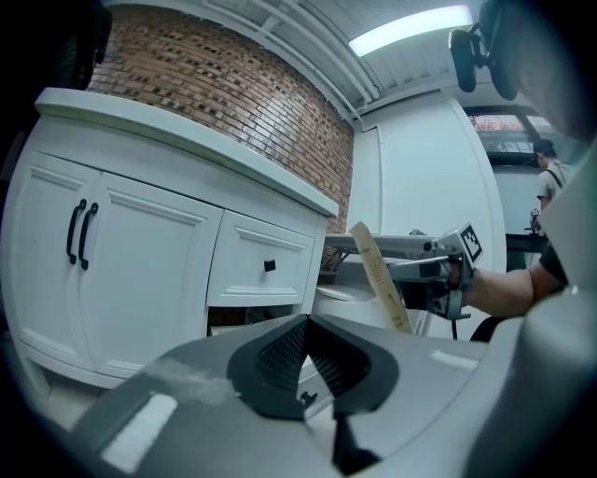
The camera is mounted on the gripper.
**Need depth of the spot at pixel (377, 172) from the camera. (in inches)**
Depth: 49 inches.

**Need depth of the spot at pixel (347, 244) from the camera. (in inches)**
Depth: 30 inches.

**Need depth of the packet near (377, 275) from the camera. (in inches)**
Depth: 7 inches.

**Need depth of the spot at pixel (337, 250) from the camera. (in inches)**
Depth: 40 inches.

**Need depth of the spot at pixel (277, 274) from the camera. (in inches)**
Depth: 15 inches.

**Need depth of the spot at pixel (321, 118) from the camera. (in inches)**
Depth: 45 inches.

